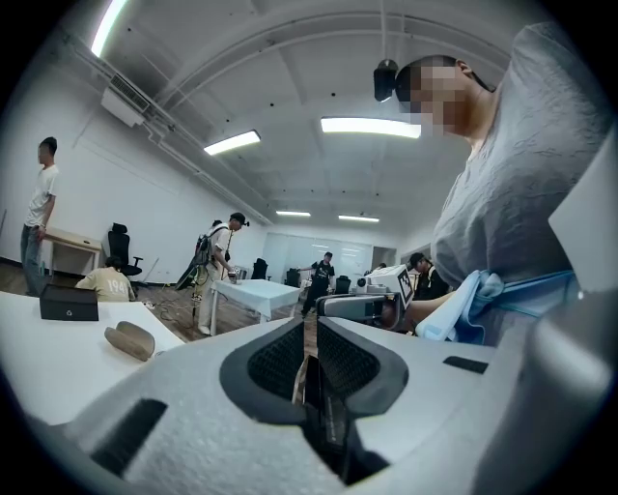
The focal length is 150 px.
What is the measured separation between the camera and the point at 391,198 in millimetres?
4022

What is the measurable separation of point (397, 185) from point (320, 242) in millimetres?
3100

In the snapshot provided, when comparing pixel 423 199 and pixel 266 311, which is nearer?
pixel 266 311

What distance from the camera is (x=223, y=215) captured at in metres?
3.962

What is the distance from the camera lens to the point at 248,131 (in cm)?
166.8

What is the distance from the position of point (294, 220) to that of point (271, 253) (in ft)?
5.196

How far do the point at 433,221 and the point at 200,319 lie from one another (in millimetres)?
4753

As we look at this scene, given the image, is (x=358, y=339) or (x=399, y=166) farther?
(x=399, y=166)

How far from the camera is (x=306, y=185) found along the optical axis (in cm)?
423.4

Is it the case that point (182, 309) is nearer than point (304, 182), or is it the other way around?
point (182, 309)

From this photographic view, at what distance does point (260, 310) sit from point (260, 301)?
97 millimetres

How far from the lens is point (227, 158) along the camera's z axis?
3303mm

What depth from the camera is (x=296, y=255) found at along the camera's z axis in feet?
17.548

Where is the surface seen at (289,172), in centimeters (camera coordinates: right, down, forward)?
(-56.4, -200.9, 376.3)

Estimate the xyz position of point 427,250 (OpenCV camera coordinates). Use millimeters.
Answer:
(2821, 133, 2952)

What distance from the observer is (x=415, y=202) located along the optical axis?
12.226 ft

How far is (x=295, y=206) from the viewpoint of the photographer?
5547 millimetres

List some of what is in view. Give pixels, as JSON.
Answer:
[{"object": "glasses case", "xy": [130, 338]}]
